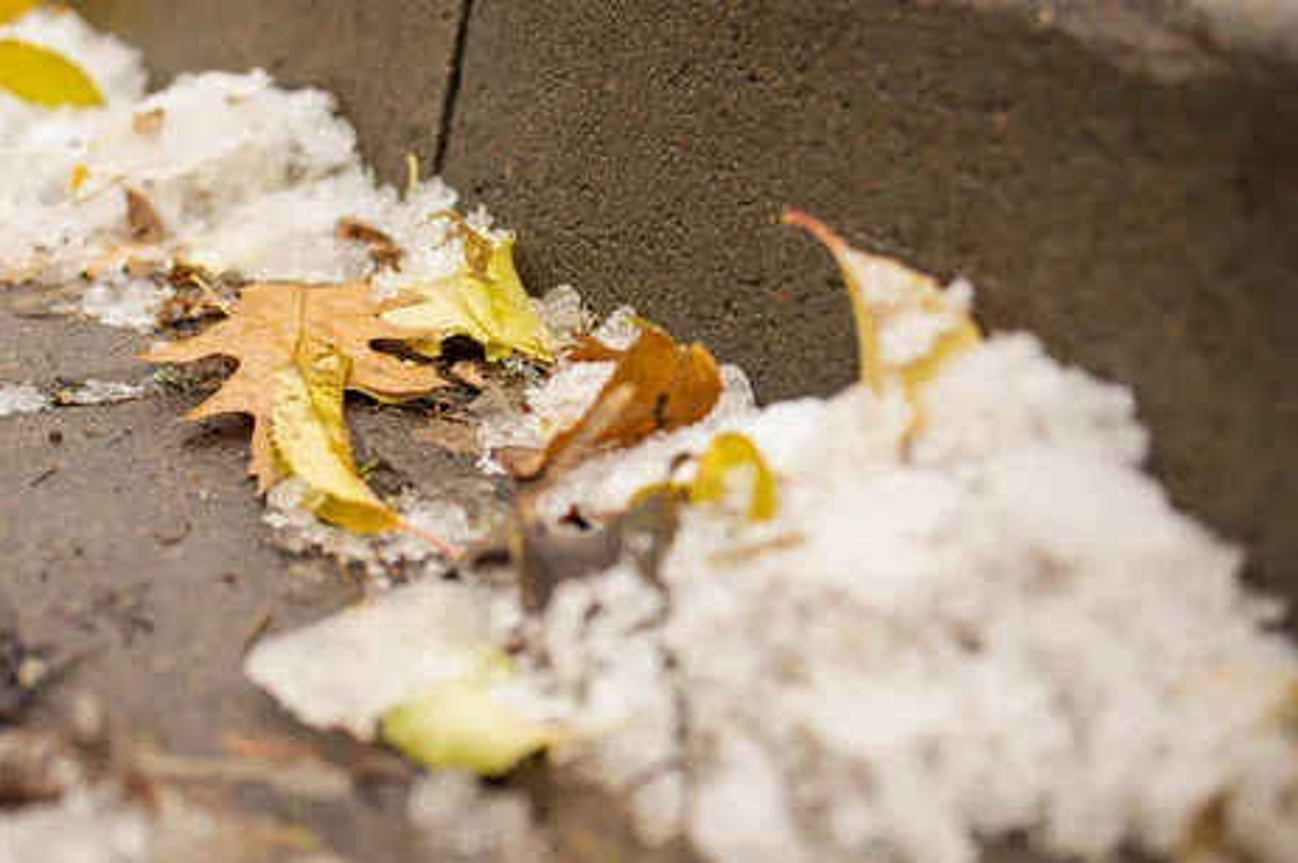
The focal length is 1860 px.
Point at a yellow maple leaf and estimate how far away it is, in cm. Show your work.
Location: (295, 343)
Endpoints: (147, 360), (410, 334)
Span in the image = √((410 − 147)² + (360 − 334)²) = 264 px
True span ≈ 10.0 cm
Depth = focal length × true span / span in the image = 1860 × 10.0 / 264 = 70.5 cm
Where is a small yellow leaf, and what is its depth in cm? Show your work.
Location: (895, 318)
Endpoints: (800, 211), (934, 374)
Span in the image = √((934 − 800)² + (374 − 211)²) = 211 px
True span ≈ 6.5 cm
Depth = focal length × true span / span in the image = 1860 × 6.5 / 211 = 57.3 cm
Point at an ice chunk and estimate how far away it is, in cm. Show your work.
Location: (377, 654)
Endpoints: (267, 690), (497, 612)
Span in the image = √((497 − 267)² + (690 − 612)²) = 243 px
True span ≈ 7.2 cm
Depth = focal length × true span / span in the image = 1860 × 7.2 / 243 = 55.1 cm
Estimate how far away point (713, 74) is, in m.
0.671
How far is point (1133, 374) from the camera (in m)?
0.542
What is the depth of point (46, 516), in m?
0.618
